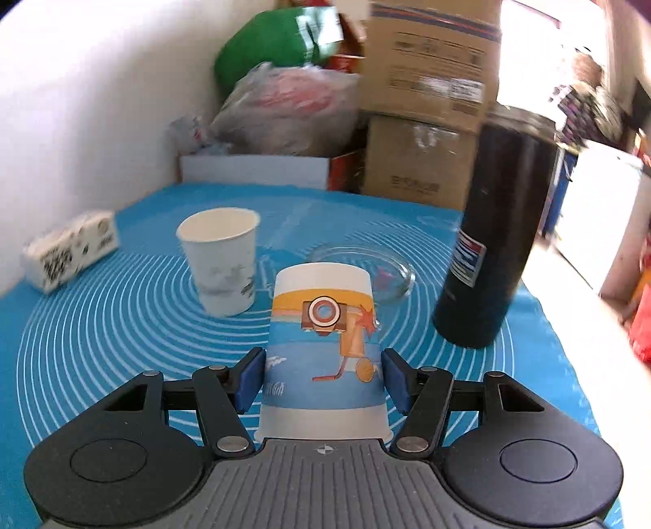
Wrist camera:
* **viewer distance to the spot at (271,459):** 5.2cm
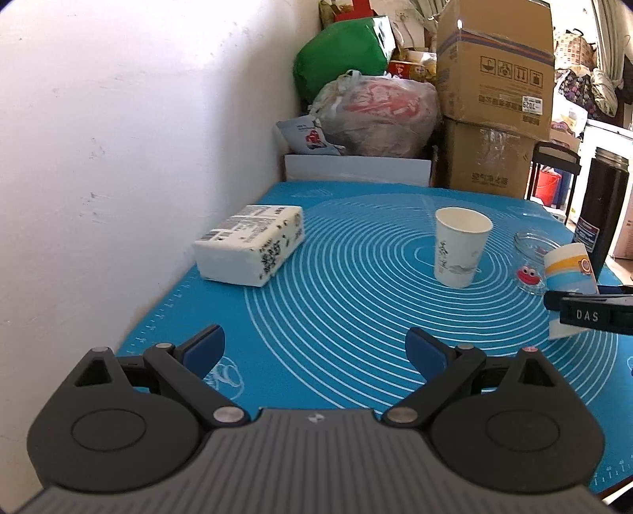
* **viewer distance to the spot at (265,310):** 29.3cm
